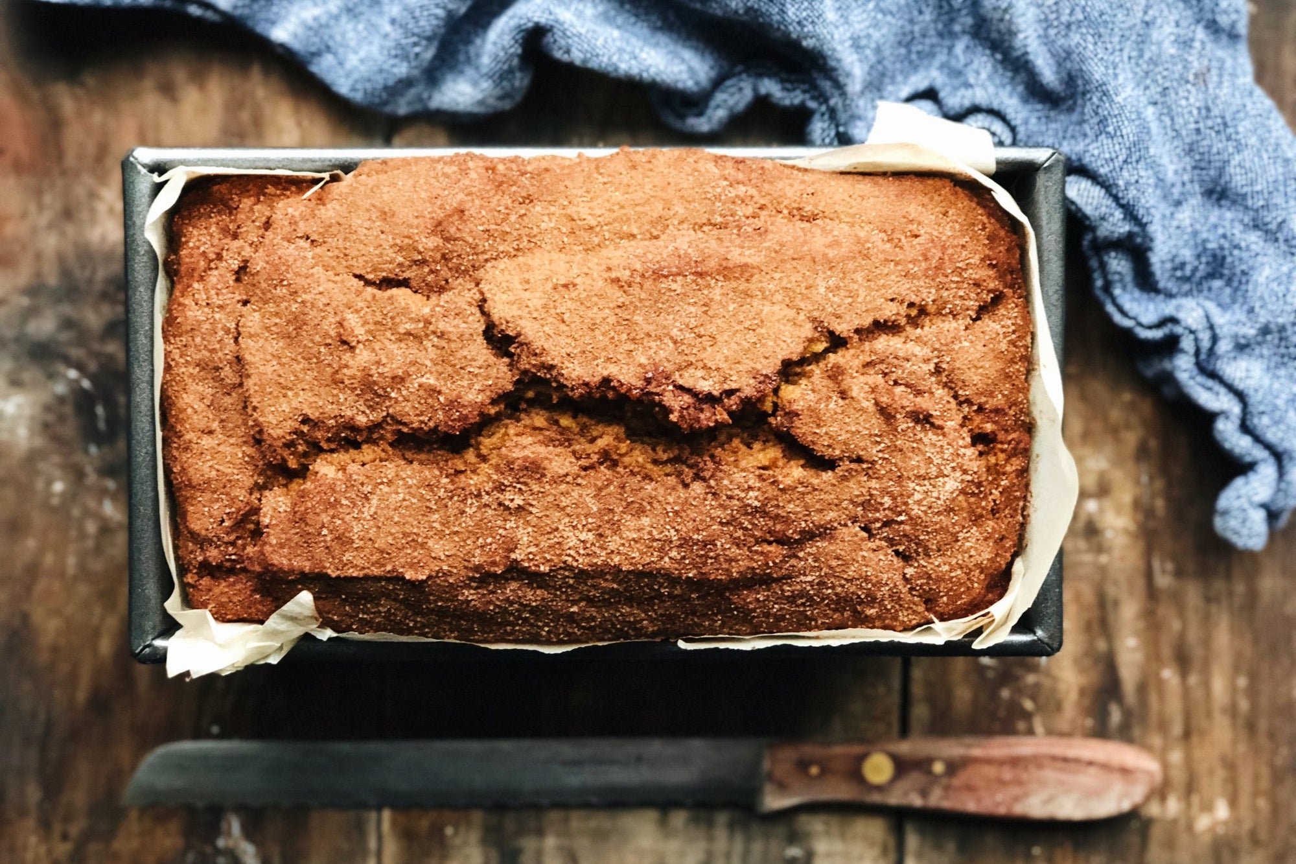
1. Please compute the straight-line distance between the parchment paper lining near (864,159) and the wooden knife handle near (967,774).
Approximately 19.6 cm
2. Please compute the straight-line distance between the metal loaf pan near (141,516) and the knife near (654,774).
Approximately 17.2 cm
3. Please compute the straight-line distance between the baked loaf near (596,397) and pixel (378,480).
Approximately 5.8 cm
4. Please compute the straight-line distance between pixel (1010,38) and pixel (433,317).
Approximately 19.6 cm
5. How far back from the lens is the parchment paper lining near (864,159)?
Approximately 34.6 cm
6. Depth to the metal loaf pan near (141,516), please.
Approximately 34.1 cm
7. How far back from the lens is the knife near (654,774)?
Approximately 41.1 cm
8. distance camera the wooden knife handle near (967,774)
Approximately 41.4 cm
